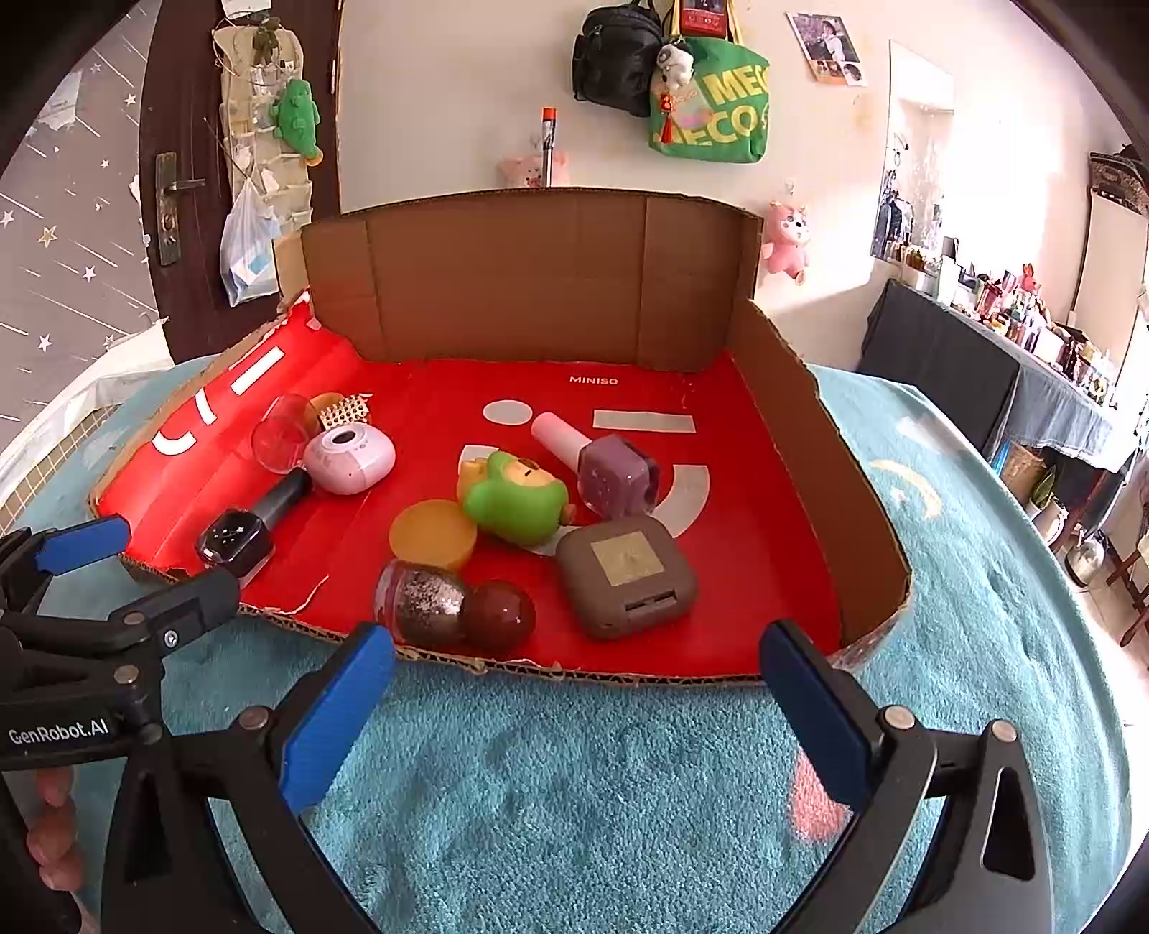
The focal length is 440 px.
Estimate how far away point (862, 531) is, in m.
0.13
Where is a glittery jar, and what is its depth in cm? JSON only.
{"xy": [416, 598], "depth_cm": 14.2}
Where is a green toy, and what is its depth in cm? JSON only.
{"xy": [508, 494], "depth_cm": 17.2}
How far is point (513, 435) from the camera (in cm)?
26.1
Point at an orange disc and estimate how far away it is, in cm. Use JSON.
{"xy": [436, 533], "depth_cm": 17.5}
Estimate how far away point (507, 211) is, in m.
0.26
